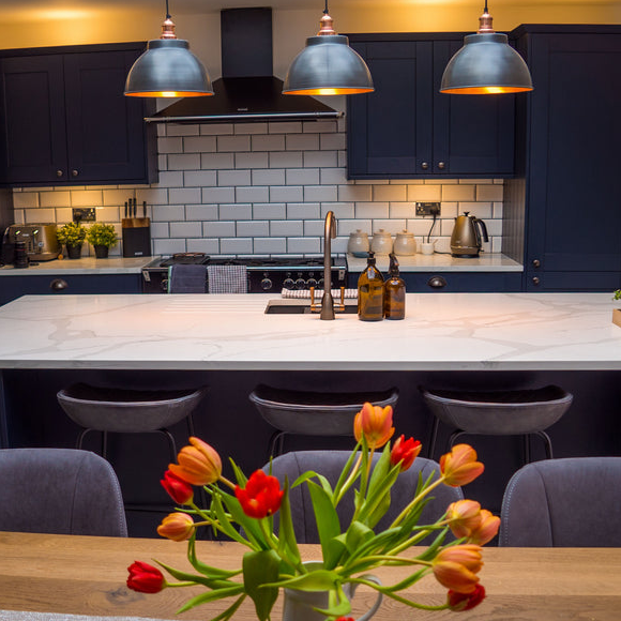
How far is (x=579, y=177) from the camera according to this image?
4.91 meters

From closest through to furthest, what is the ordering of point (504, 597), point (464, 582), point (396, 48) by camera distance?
point (464, 582) < point (504, 597) < point (396, 48)

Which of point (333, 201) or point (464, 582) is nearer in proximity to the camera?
point (464, 582)

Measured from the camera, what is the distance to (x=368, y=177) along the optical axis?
17.1 ft

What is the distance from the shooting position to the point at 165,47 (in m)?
2.79

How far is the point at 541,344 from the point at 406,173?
274 centimetres

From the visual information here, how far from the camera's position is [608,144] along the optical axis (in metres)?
4.89

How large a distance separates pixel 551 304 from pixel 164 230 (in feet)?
10.0

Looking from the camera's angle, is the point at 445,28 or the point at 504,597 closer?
the point at 504,597

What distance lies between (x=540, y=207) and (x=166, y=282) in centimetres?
235

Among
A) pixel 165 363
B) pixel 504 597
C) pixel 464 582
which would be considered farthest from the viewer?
pixel 165 363

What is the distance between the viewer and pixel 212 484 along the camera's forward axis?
91cm

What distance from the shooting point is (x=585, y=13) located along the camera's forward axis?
5232 mm

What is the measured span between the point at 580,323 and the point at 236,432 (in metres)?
1.34

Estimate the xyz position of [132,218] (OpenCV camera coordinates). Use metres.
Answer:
(-1.22, -0.63, 5.48)

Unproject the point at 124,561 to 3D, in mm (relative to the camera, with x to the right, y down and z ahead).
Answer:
(-337, 456, 1458)

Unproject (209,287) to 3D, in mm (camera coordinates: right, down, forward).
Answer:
(-579, -132, 4593)

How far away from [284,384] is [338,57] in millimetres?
1139

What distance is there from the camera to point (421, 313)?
3243mm

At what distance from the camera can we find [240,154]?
5532mm

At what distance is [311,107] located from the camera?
16.2ft

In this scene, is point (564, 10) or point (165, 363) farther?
point (564, 10)

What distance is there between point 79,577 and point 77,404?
119 centimetres
